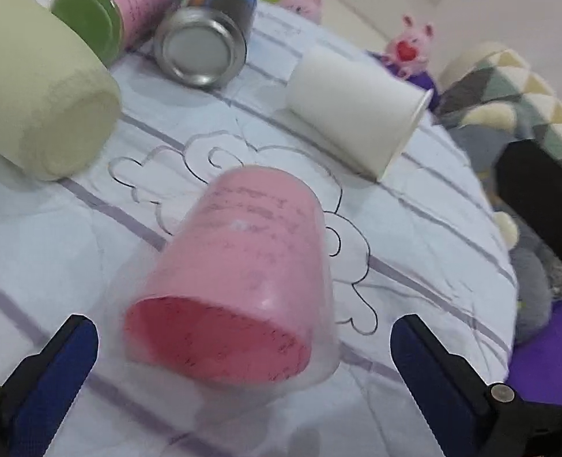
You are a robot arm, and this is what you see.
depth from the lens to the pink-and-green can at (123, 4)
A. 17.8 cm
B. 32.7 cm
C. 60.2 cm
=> A. 17.8 cm
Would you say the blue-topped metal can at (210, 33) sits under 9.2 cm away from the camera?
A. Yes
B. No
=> B. No
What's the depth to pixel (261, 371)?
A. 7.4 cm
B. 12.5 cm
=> B. 12.5 cm
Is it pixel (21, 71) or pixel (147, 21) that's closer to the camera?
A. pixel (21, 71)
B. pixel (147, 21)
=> A. pixel (21, 71)
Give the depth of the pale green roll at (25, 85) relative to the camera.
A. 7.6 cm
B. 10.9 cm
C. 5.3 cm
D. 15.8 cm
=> B. 10.9 cm
